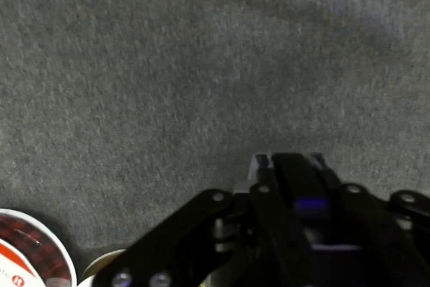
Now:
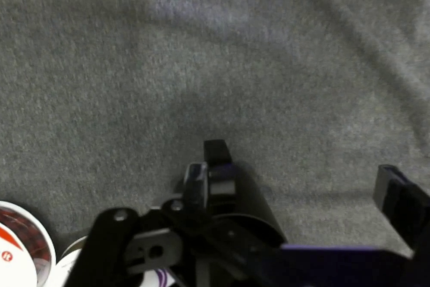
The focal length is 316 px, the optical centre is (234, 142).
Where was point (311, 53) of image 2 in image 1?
[420, 34]
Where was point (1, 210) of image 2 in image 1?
[13, 222]
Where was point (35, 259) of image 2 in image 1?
[51, 280]
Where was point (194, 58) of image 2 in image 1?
[253, 38]
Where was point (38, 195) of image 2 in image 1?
[56, 205]
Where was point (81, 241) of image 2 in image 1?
[106, 259]
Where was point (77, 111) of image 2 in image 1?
[100, 106]
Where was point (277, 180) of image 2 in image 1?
hidden
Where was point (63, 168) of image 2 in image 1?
[84, 175]
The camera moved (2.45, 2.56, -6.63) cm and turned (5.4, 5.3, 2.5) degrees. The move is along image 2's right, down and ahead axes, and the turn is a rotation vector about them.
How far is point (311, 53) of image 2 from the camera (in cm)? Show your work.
In image 1: (420, 34)
Lens distortion: small
With the camera's turn undone = (420, 34) rotated by (-5.4, -5.3, -2.5) degrees = (374, 64)
Parallax in x = 374 - 311 = 63 px
Pixels from centre = 374 - 234 = 140 px
Depth = (focal length * move right - pixels from centre * move ahead) / parallax = (316 * 2.45 - 140 * (-6.63)) / 63 = (774.2 - (-928.2)) / 63 = 1702.4 / 63 = 27.0 cm
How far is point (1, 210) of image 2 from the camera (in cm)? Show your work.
In image 1: (13, 222)
Lens distortion: small
With the camera's turn undone = (13, 222) rotated by (-5.4, -5.3, -2.5) degrees = (-37, 273)
Parallax in y = 273 - 210 = 63 px
Pixels from centre = 273 - 142 = 131 px
Depth = (focal length * move down - pixels from centre * move ahead) / parallax = (316 * 2.56 - 131 * (-6.63)) / 63 = (808.96 - (-868.53)) / 63 = 1677.49 / 63 = 26.6 cm
